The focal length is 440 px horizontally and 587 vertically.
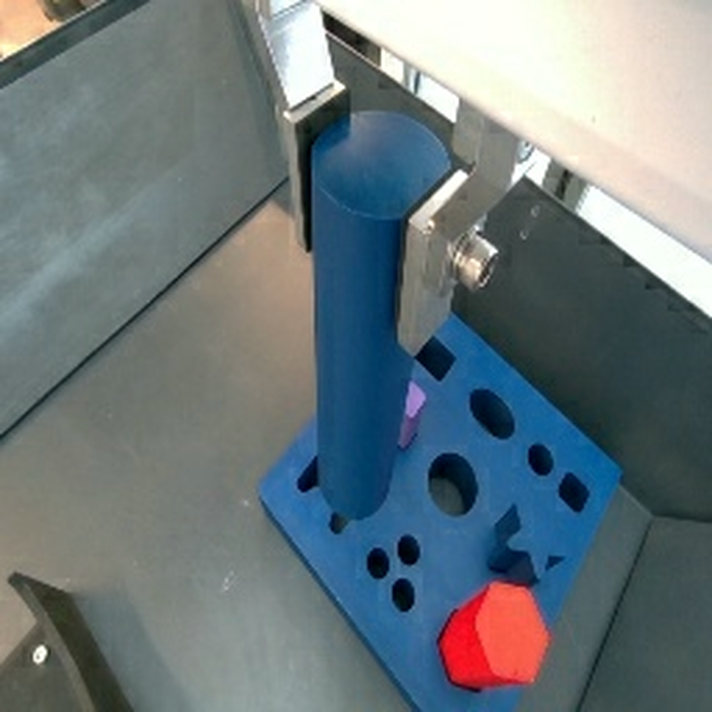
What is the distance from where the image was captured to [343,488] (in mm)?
203

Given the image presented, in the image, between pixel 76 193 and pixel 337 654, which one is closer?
pixel 337 654

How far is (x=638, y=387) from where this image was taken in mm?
381

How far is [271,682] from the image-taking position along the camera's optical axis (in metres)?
0.358

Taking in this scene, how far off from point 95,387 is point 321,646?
12.15 inches

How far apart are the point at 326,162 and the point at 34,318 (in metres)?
0.451

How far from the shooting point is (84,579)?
0.388 metres

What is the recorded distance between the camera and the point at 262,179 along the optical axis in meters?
0.563

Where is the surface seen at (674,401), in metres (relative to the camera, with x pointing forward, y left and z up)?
(0.364, -0.277, -0.029)

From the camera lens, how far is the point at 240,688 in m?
0.357

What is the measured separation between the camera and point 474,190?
10.7 centimetres

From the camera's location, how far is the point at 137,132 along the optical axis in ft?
1.593

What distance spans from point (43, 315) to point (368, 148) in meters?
0.454

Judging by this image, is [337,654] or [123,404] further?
[123,404]

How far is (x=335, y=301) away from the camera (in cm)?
13.7

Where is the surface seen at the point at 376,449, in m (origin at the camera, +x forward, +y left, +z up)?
(0.184, -0.012, -0.030)

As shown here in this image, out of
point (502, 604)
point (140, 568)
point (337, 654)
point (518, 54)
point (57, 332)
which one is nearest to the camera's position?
point (518, 54)

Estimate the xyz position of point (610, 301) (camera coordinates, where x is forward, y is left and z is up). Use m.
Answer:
(0.370, -0.226, 0.035)

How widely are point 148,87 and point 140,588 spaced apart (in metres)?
0.401

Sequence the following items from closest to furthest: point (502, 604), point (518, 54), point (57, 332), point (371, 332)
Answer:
point (518, 54) → point (371, 332) → point (502, 604) → point (57, 332)

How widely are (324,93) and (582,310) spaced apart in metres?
0.343

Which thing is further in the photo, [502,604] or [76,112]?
[76,112]

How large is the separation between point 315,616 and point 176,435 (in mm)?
194
